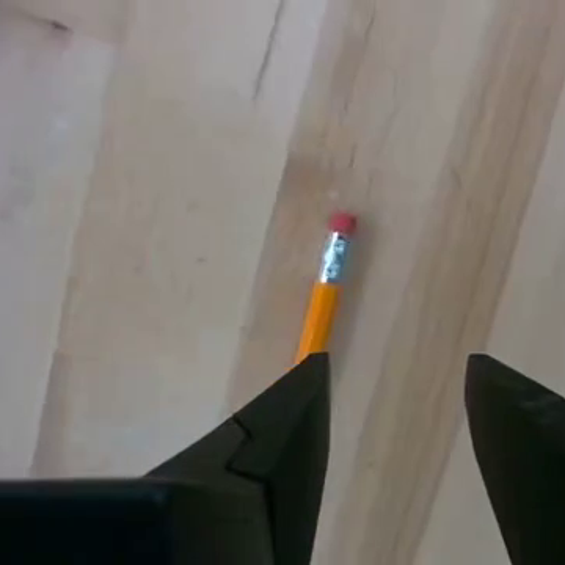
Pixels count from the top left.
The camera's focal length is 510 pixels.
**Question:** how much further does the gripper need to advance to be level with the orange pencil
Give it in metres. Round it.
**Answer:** 0.03 m

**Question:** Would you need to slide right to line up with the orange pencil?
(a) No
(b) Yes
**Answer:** (a)

